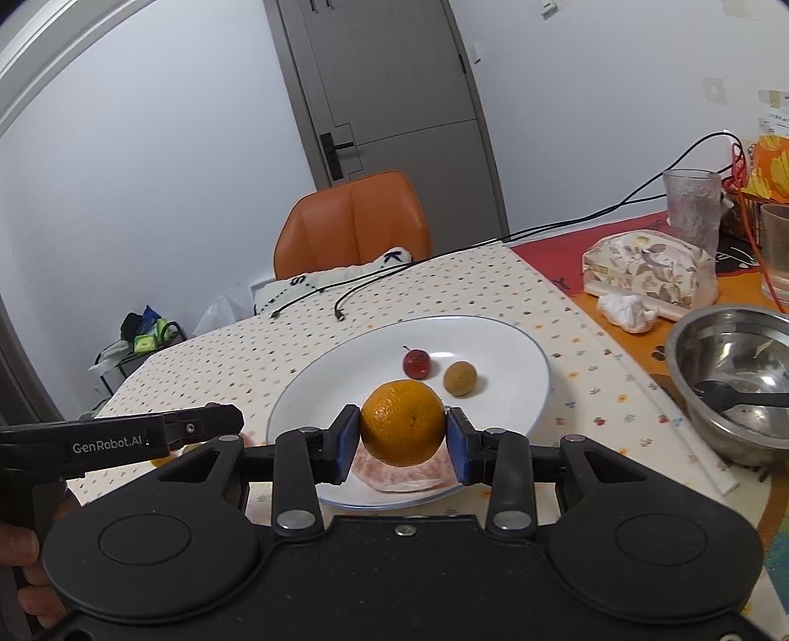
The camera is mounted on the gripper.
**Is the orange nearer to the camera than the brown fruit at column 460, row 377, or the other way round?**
The orange.

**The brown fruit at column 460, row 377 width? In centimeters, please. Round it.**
3 centimeters.

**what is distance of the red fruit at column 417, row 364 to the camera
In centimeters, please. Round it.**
31 centimeters.

